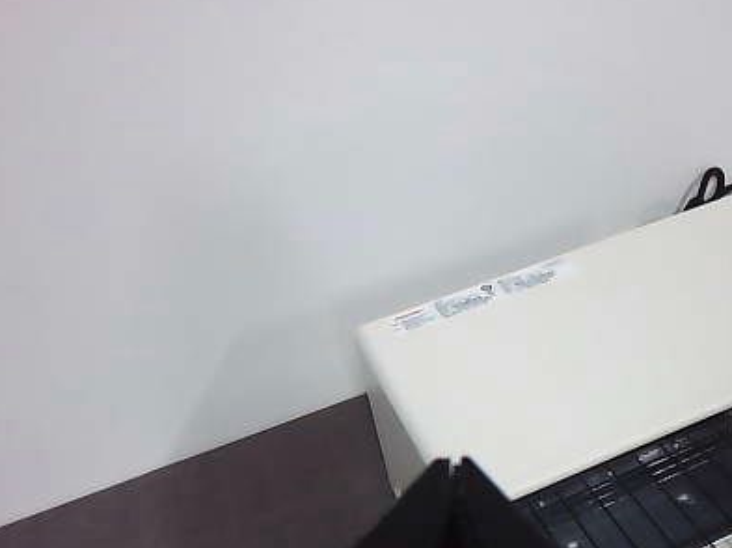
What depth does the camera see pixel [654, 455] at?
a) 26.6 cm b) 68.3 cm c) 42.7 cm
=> b) 68.3 cm
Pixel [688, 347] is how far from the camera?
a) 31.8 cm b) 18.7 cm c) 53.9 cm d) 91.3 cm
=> c) 53.9 cm
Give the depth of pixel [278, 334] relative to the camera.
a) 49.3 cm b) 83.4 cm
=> b) 83.4 cm
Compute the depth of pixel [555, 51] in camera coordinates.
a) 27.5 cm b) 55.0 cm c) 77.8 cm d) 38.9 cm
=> c) 77.8 cm
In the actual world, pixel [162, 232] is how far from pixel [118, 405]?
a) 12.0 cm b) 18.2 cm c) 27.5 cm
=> b) 18.2 cm
